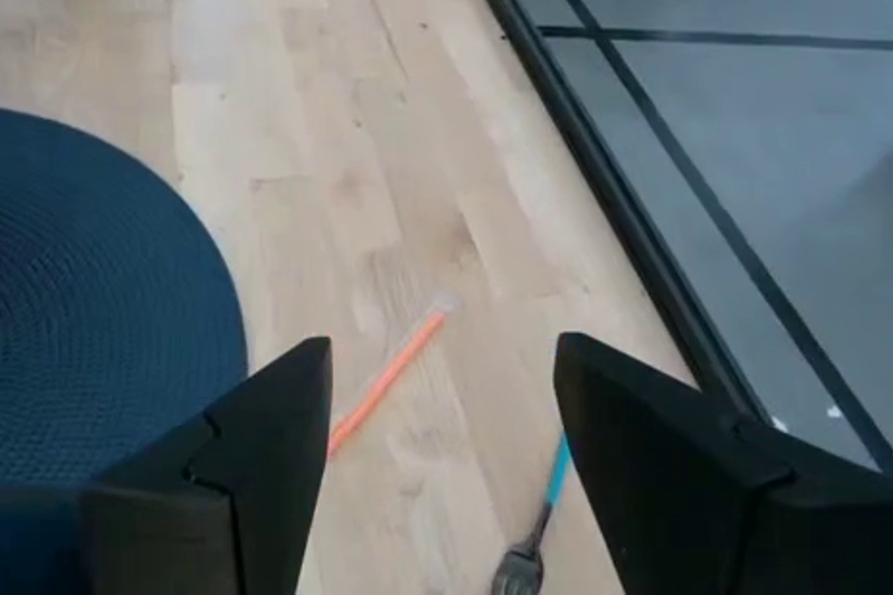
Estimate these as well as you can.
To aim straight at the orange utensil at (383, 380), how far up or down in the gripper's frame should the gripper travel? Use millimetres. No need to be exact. 135 down
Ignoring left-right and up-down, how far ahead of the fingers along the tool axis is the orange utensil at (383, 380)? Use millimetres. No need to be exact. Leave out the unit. 208
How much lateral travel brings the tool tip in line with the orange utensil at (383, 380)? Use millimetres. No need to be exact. 10 left
